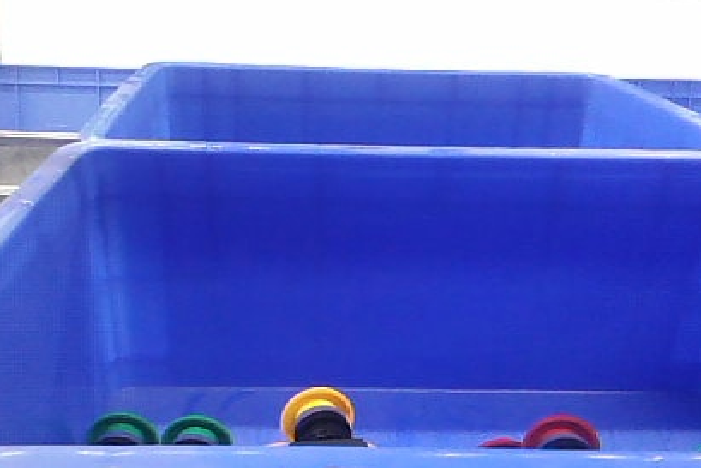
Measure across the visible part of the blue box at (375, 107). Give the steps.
True span: about 43.1 cm
Opposite edges: (109, 100), (697, 116)
Apparent span = sqrt((697 - 109)^2 + (116 - 100)^2) = 588 px
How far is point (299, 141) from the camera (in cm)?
80.6
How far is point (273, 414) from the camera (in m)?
0.52
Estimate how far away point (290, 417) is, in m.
0.43
